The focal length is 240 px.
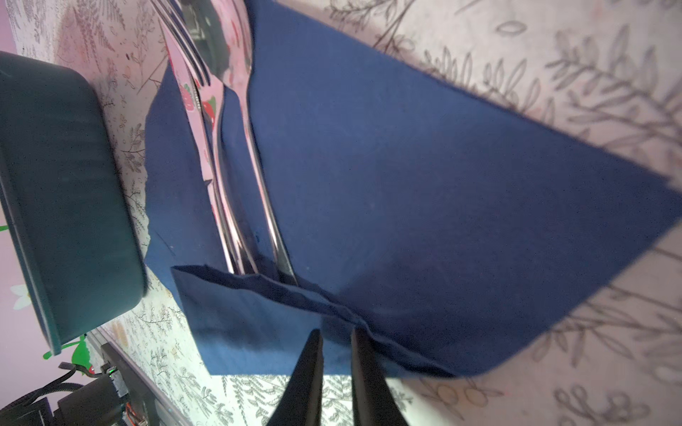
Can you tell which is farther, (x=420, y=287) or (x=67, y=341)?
(x=67, y=341)

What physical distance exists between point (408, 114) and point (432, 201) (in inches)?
0.99

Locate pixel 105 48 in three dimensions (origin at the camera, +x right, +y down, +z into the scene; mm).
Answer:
(-189, -122, 195)

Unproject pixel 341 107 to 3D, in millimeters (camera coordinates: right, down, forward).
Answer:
(1, -32, 82)

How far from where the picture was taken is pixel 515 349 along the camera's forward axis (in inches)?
2.57

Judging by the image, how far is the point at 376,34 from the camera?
0.073 m

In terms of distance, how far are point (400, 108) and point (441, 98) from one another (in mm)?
12

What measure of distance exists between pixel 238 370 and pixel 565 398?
0.144m

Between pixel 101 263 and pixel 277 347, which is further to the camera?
pixel 101 263

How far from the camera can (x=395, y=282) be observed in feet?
0.268

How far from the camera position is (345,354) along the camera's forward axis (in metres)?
0.098

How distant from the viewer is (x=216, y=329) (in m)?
0.126

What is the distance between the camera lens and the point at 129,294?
22.0cm

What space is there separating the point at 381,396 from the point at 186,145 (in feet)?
0.501

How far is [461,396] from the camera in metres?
0.078

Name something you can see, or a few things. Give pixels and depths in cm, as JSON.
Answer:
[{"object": "utensils", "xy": [219, 186], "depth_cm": 12.5}, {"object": "navy paper napkin", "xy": [405, 165], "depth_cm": 7.4}]

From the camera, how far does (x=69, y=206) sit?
0.189 metres

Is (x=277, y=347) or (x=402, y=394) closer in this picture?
(x=402, y=394)
